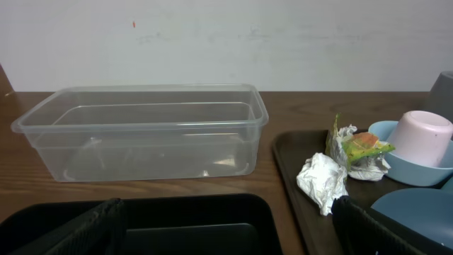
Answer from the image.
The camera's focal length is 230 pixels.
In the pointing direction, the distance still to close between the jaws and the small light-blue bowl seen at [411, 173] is 17.3 cm.
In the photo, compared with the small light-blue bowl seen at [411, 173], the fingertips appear lower.
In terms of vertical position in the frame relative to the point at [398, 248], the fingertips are further up.
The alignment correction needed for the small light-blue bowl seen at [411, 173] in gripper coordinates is 24.3 cm right and 11.4 cm down.
